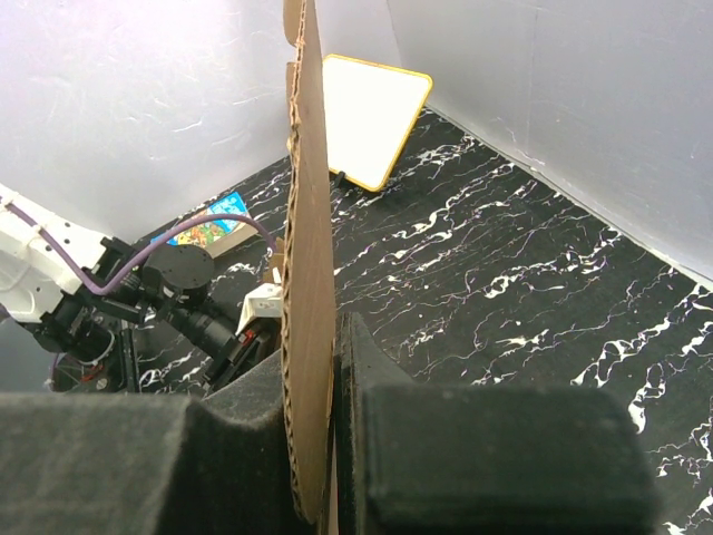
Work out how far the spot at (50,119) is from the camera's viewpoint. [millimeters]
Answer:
Its depth is about 765 mm.
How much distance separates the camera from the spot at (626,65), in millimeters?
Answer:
Estimated at 492 mm.
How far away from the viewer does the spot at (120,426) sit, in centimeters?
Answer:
Roughly 3.2 cm from the viewpoint.
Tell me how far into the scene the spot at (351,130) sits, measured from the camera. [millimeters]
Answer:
814 mm or so.
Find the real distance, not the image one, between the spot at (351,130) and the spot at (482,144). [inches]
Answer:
About 9.5 in apart.
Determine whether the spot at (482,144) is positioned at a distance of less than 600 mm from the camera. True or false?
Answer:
false
